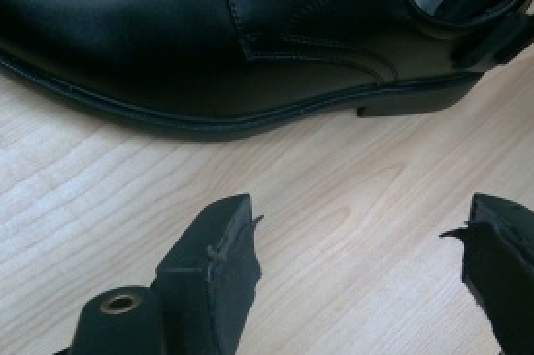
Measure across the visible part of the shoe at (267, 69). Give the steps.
Physical span ≈ 25.1 cm
Endpoints: (0, 69), (484, 69)
Span in pixels = 484 − 0 = 484 px
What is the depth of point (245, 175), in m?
0.237
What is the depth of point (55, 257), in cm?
20.3
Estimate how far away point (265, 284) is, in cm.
22.8
